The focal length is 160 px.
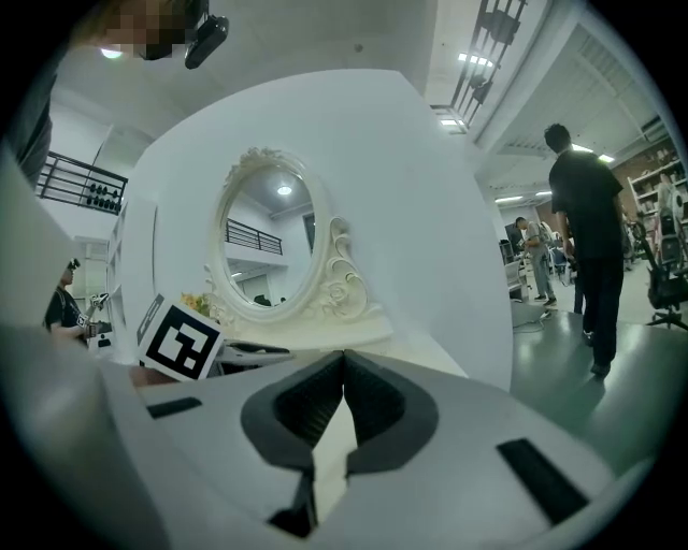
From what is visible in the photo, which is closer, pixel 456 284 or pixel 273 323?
pixel 456 284

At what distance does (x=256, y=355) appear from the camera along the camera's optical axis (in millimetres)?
170

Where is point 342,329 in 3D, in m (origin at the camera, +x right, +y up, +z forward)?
(-0.006, -0.160, 0.443)

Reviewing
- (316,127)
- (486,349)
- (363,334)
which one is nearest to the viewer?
(363,334)

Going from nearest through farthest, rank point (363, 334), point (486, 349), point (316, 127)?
point (363, 334), point (486, 349), point (316, 127)

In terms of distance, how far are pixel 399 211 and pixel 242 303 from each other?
0.64m

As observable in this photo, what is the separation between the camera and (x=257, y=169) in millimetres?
567

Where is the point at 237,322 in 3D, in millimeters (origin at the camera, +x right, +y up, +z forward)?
(-409, -192, 538)

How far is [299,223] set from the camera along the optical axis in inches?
21.98

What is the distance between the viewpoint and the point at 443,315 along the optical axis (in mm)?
444

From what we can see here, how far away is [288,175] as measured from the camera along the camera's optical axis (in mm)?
550

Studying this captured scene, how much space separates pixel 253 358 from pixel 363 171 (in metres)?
0.59

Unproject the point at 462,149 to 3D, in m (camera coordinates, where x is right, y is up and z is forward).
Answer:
(0.469, 0.487, 0.464)

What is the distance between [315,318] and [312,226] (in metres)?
0.31

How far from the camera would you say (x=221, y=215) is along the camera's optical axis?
0.58 meters

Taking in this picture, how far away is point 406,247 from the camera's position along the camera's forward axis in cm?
47.5

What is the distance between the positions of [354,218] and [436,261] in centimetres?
29.2

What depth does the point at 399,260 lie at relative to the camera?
1.561 ft

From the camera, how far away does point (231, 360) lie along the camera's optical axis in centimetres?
13.4

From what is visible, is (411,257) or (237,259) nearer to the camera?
(411,257)

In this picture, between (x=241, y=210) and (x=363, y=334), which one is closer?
(x=363, y=334)

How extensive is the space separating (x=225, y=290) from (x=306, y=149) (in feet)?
2.08

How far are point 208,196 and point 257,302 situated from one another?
0.58m
